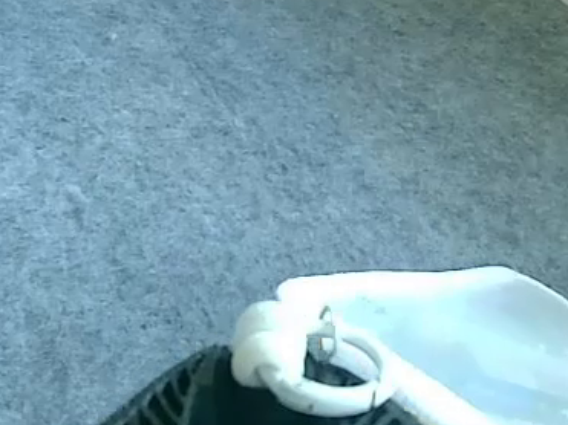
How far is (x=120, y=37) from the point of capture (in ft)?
1.272

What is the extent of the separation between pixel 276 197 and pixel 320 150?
0.044m

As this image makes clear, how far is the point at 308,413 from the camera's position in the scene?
9.9 centimetres

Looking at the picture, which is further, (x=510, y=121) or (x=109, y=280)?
(x=510, y=121)

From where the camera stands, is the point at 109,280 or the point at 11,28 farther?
the point at 11,28

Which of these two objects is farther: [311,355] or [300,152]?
[300,152]

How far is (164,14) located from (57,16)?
0.059 m

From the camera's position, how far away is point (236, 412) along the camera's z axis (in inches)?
4.21

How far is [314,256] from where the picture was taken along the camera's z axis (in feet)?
1.014

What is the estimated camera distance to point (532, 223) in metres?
0.349

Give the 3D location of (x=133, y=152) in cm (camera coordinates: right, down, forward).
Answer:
(-7.1, -2.9, 33.2)

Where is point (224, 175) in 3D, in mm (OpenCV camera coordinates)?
(-29, -18, 332)

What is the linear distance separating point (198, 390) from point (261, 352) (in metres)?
0.012

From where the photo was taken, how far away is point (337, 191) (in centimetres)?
33.9

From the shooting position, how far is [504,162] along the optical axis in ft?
1.240

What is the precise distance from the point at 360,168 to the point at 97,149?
5.07 inches

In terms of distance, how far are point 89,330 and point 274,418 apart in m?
0.177

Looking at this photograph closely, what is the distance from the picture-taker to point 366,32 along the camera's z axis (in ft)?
1.433

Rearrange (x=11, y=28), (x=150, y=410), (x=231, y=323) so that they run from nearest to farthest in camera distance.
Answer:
1. (x=150, y=410)
2. (x=231, y=323)
3. (x=11, y=28)

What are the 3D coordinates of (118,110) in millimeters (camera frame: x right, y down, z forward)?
(-82, -50, 348)

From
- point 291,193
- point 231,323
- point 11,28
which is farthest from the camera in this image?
point 11,28

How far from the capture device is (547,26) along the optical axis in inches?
19.00

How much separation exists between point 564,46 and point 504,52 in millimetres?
51
